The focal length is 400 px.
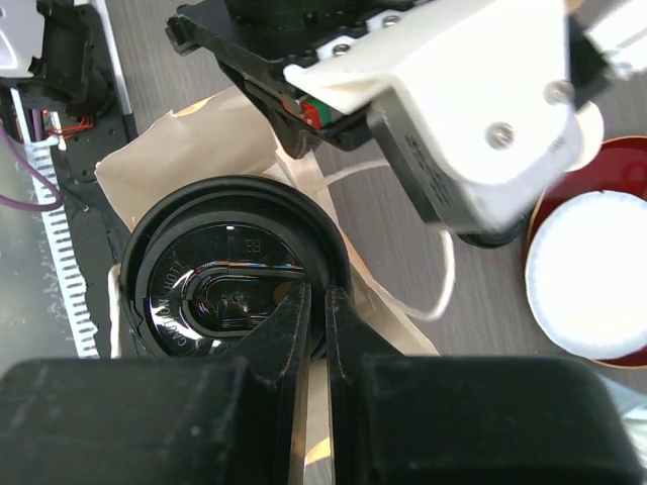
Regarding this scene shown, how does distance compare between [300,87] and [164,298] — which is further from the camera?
[164,298]

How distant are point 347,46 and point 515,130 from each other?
0.055m

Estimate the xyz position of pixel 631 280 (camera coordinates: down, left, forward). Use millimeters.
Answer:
(50, -402, 514)

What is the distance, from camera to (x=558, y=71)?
0.291 ft

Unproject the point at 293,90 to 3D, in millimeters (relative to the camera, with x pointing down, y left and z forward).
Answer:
(-45, 9, 118)

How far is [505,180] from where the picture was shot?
8.8 cm

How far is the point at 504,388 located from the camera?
3.2cm

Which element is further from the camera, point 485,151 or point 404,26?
point 404,26

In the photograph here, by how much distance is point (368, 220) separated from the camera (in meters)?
0.500

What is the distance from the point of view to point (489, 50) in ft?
0.274

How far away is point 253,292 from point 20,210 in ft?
1.520

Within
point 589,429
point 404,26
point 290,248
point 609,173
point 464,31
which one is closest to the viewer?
point 589,429

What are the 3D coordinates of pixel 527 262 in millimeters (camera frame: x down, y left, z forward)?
(24, -244, 476)

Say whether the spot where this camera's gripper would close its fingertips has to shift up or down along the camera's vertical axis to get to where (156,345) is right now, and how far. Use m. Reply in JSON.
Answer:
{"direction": "down", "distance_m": 0.019}

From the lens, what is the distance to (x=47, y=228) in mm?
463

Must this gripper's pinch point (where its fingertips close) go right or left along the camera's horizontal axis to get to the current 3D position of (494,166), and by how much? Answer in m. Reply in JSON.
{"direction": "right", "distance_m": 0.040}

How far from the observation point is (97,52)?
0.462m

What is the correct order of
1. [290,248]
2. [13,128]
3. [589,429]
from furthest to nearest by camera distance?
1. [13,128]
2. [290,248]
3. [589,429]

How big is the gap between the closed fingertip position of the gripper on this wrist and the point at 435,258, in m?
0.388

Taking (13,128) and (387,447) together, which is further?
(13,128)

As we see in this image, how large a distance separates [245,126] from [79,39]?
220 mm

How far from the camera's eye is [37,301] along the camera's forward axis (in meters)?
0.465

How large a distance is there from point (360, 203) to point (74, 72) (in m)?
0.324

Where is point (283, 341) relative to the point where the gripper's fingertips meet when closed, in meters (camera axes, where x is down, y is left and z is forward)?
(0.004, 0.006, -0.061)

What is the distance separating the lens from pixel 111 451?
2.9cm

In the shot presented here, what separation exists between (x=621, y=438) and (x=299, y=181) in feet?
0.779

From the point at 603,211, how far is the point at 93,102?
61.5cm
